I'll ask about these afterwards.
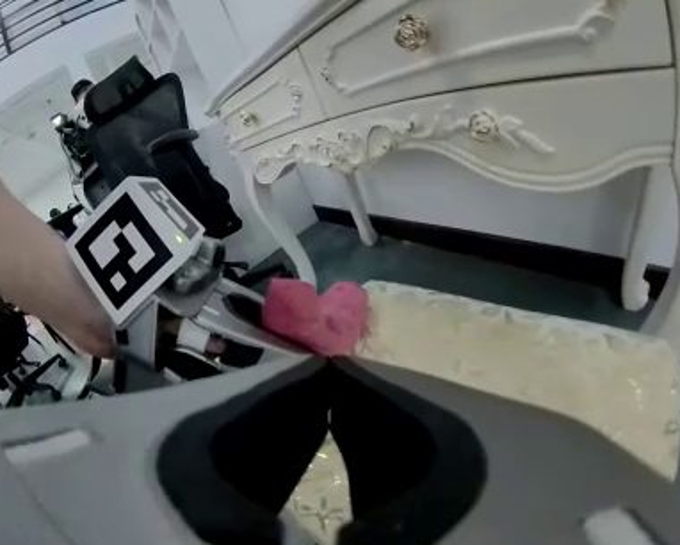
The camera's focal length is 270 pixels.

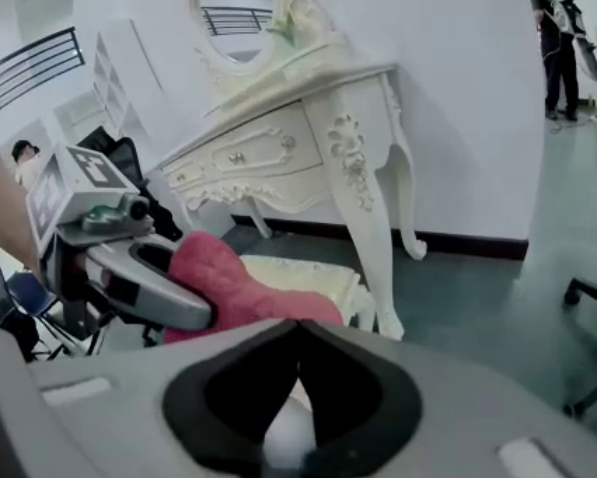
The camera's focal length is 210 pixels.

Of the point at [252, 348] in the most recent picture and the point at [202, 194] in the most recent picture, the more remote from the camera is the point at [202, 194] in the most recent picture.
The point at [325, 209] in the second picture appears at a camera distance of 1098 mm.
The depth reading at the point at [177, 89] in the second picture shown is 1099 mm.
